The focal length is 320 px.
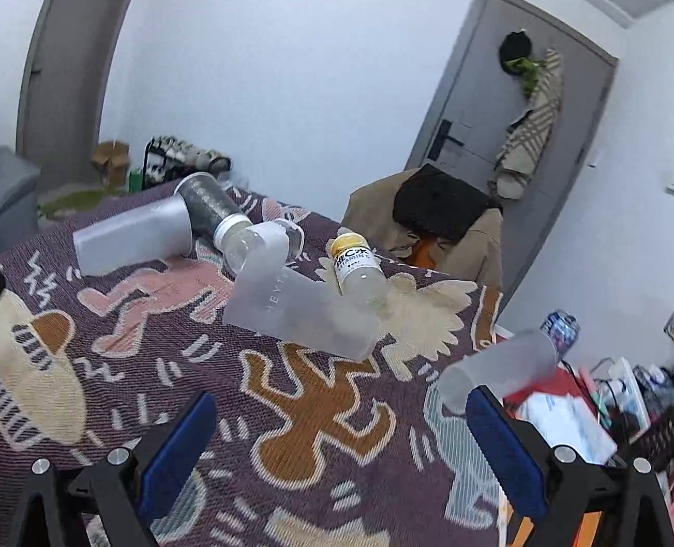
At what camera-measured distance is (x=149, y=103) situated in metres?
1.884

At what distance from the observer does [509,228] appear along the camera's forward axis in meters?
1.580

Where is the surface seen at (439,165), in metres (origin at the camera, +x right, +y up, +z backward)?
(0.548, 0.592, -1.586)

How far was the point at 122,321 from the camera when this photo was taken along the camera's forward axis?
27.3 cm

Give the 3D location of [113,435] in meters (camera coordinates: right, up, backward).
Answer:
(-0.175, -0.121, -0.176)

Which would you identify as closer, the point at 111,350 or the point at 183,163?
the point at 111,350

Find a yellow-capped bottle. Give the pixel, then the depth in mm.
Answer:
(359, 267), 419 mm

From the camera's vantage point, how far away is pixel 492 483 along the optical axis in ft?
0.779

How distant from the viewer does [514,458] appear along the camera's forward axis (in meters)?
0.068

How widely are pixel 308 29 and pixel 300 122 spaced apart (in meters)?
0.608

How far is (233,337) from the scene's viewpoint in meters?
0.316

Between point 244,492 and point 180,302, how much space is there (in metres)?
0.224

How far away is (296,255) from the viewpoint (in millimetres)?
453

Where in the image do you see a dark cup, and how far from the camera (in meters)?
[209,202], 0.431 meters

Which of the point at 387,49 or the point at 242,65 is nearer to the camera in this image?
the point at 387,49

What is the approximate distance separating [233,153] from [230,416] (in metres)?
1.969

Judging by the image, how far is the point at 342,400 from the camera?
290mm

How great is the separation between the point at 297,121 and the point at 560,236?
5.238 feet

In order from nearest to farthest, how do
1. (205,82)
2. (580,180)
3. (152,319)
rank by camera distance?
1. (152,319)
2. (580,180)
3. (205,82)
